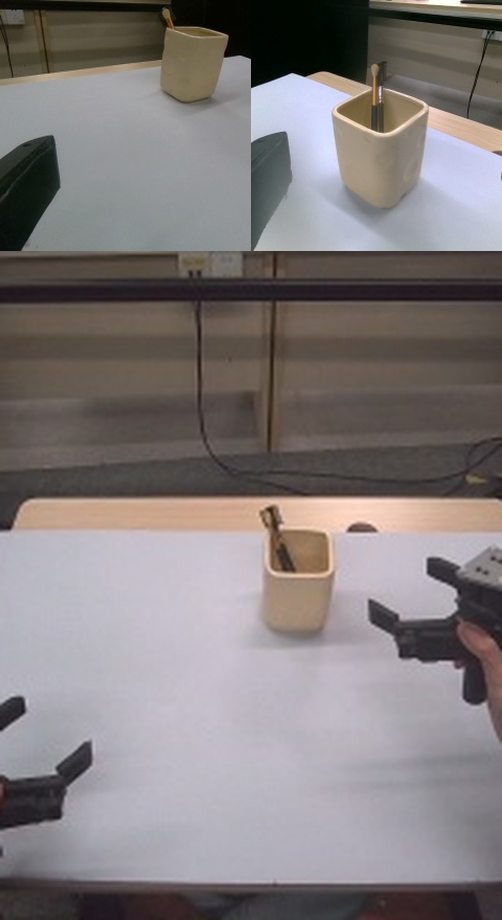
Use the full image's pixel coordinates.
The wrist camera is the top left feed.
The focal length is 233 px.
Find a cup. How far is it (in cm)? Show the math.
Position in the image: (192, 63)
Endpoints: (161, 60), (220, 68)
Size in the image = sqrt((220 - 161)^2 + (68 - 60)^2) = 60 px
Physical size ≈ 10.0 cm
Depth = focal length * physical size / size in the image = 233 * 10.0 / 60 = 38.8 cm
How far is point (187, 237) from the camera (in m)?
0.189
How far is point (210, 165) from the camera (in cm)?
26.6
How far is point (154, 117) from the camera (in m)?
0.352
